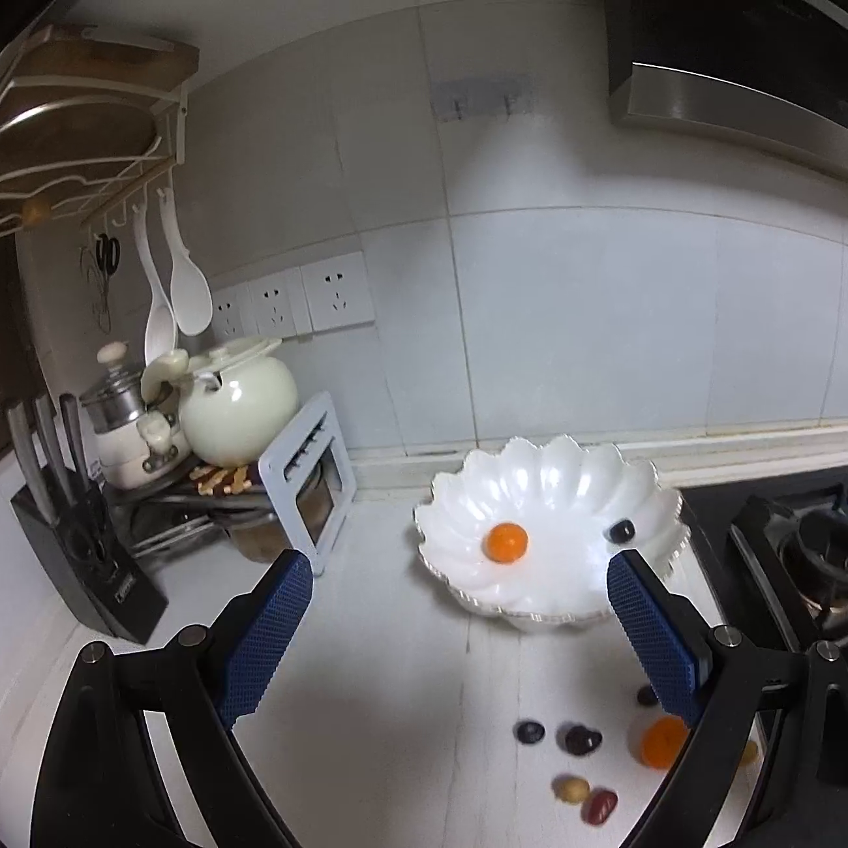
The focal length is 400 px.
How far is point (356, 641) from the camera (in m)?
0.357
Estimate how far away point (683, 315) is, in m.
0.434
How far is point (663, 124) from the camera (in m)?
0.293
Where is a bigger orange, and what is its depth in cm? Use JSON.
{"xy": [660, 744], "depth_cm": 19.7}
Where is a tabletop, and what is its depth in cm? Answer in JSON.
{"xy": [399, 653], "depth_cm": 34.2}
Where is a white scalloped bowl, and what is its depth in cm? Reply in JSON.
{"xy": [653, 496], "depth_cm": 42.0}
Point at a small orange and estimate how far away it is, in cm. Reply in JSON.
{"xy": [507, 542], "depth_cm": 40.8}
